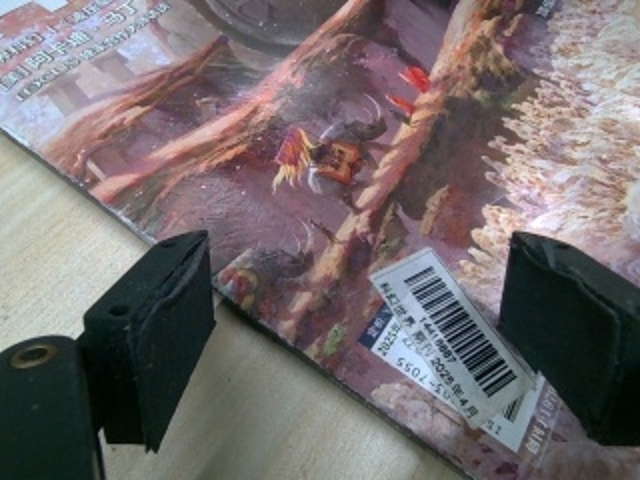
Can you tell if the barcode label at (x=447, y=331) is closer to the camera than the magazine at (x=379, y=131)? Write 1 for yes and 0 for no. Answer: 1
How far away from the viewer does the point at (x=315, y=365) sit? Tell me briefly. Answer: Approximately 3.8 inches.
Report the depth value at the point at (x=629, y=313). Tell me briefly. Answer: About 2.4 inches from the camera.
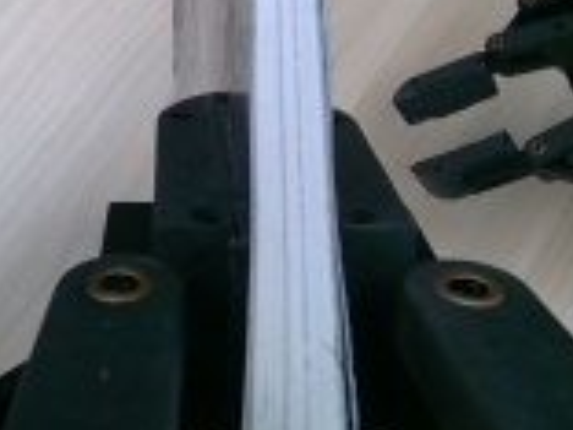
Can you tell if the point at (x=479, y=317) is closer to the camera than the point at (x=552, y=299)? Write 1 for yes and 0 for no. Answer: 1
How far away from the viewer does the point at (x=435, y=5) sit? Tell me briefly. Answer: Approximately 17.0 inches.
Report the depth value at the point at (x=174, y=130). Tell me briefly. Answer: About 3.9 inches from the camera.
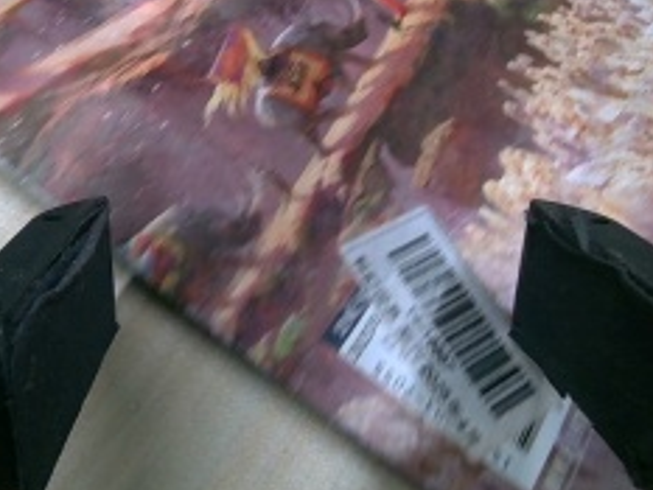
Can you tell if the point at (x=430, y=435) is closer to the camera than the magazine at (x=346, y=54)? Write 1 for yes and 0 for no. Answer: 1
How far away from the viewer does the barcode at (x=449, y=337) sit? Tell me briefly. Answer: Approximately 4.1 inches.
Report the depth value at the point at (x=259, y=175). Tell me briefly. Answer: About 4.3 inches from the camera.
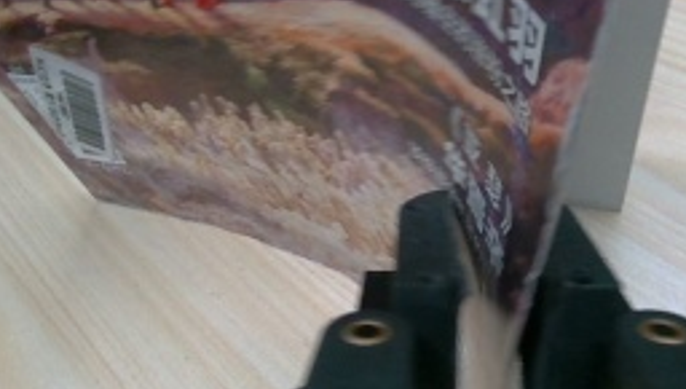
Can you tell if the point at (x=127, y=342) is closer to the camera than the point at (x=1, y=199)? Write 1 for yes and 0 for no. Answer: 1
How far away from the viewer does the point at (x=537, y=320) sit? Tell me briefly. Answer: Approximately 3.1 inches.
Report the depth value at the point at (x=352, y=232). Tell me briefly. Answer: About 6.2 inches from the camera.
